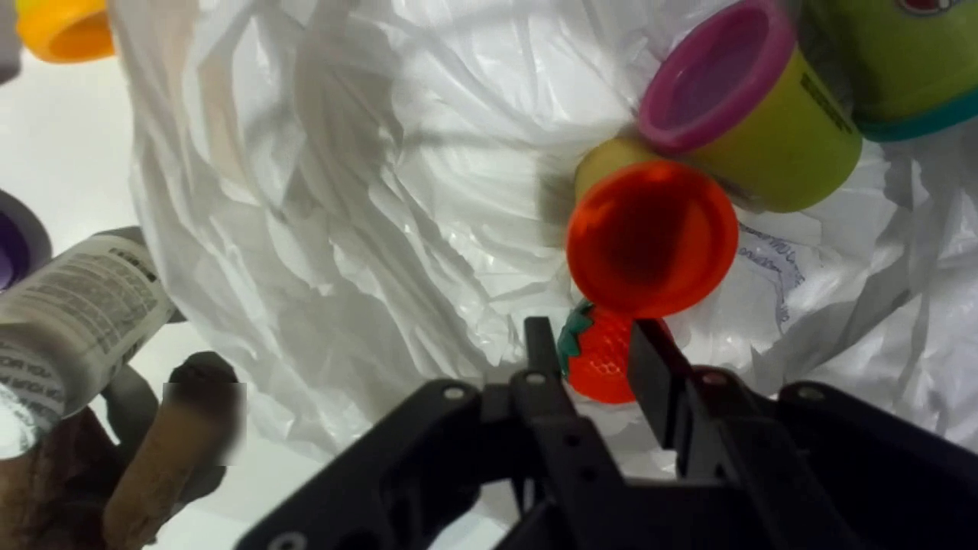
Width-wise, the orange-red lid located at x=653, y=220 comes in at 5.0 cm.
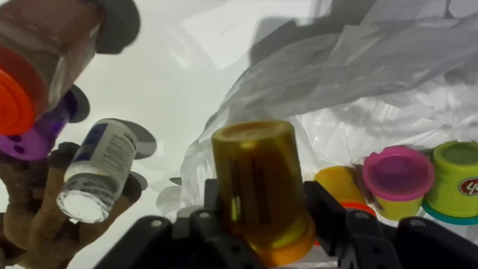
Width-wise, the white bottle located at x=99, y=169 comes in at 4.4 cm.
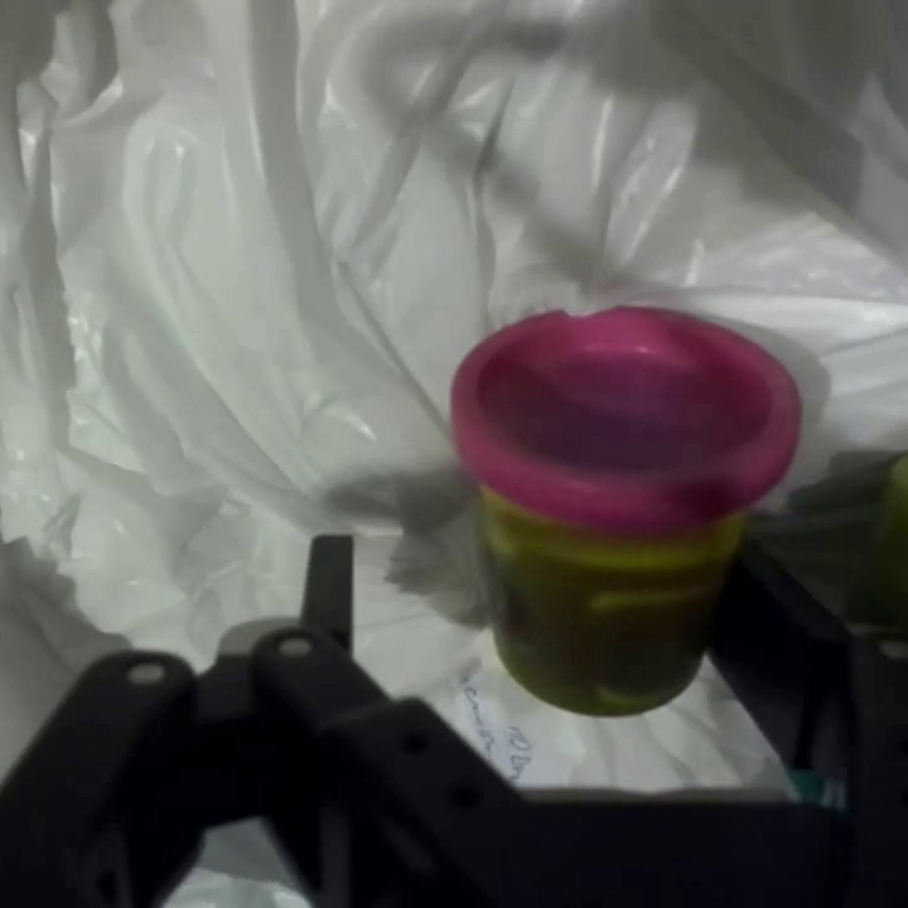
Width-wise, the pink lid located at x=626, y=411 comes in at 4.8 cm.
